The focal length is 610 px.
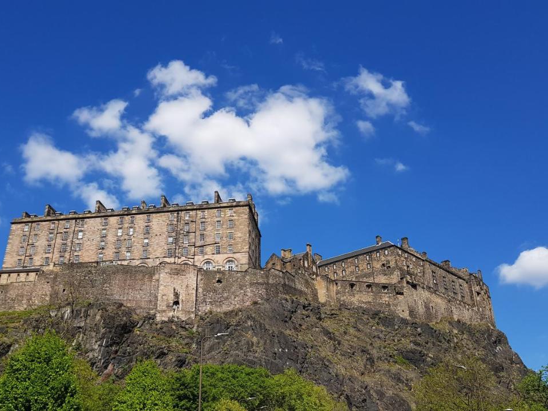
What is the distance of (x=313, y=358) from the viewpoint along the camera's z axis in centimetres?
7459

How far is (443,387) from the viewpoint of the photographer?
56.8 metres

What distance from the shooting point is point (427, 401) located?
56.9 m

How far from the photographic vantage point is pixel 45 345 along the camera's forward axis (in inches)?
2032

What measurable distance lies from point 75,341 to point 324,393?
29.7 metres

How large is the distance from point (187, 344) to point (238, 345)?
280 inches

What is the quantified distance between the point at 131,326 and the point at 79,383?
20723mm

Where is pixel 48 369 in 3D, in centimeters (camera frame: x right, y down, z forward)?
(-1841, 1336, 4888)

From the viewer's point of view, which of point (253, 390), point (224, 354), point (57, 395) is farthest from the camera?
point (224, 354)

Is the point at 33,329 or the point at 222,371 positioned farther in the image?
the point at 33,329

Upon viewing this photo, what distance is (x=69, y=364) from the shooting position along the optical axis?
169 ft

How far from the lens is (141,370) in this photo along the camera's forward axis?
54519mm

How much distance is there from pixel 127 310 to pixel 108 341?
7742 mm

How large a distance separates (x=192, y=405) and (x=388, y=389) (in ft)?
101

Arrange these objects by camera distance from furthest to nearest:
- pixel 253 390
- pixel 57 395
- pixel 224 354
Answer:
pixel 224 354
pixel 253 390
pixel 57 395

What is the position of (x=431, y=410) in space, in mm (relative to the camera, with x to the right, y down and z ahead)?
(14094, 18331, 55140)

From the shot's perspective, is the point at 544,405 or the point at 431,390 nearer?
the point at 431,390

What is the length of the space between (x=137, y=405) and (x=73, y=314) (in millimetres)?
27867

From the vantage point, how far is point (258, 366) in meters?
67.6

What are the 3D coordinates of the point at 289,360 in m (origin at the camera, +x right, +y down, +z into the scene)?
(1.76, 18.25, 71.70)

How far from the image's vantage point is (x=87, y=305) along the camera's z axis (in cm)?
7621

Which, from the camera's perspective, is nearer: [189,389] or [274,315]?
[189,389]

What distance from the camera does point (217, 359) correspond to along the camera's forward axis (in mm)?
68401
